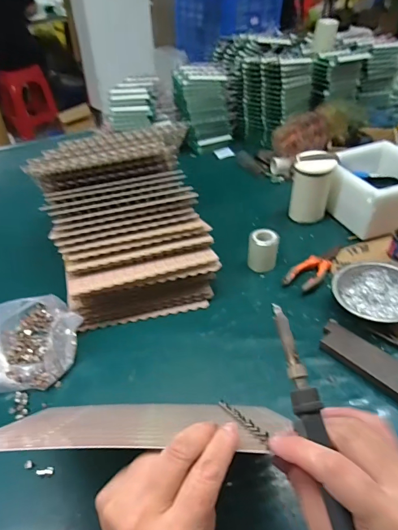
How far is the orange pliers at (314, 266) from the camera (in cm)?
65.2
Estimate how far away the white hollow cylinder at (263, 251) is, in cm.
67.1
